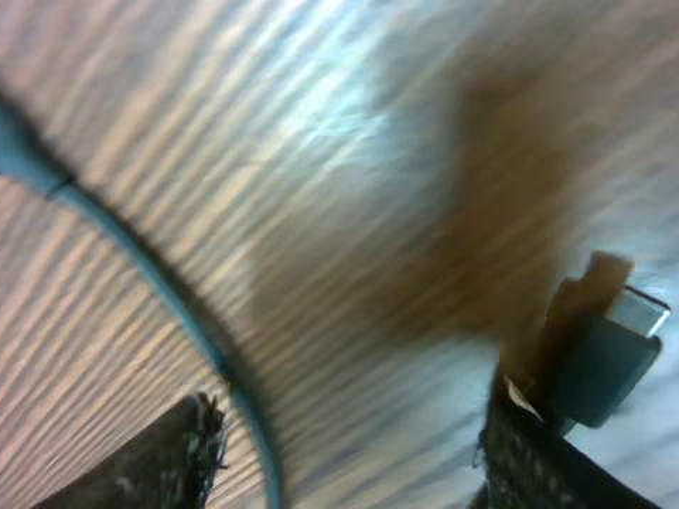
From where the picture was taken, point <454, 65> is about 2.9 inches away.
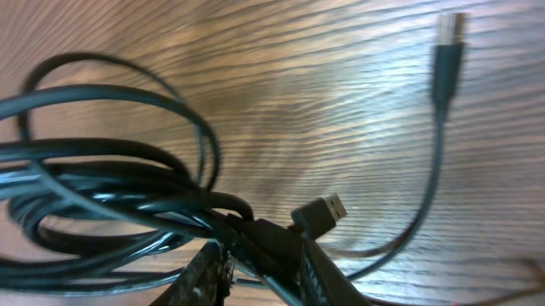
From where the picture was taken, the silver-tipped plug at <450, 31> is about 5.3 inches away.
